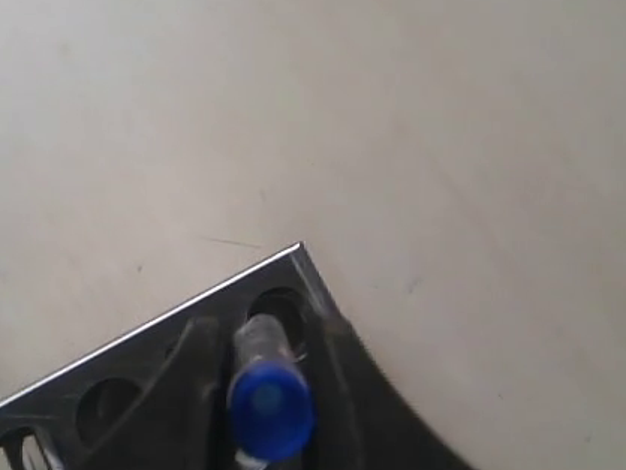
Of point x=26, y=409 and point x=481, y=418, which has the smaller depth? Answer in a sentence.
Comparing point x=26, y=409 and point x=481, y=418, the smaller distance from the camera belongs to point x=26, y=409.
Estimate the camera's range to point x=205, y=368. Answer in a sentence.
The camera's distance to point x=205, y=368 comes out to 9.7 centimetres.
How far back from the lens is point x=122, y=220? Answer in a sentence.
Point x=122, y=220 has a depth from the camera of 28.6 centimetres.
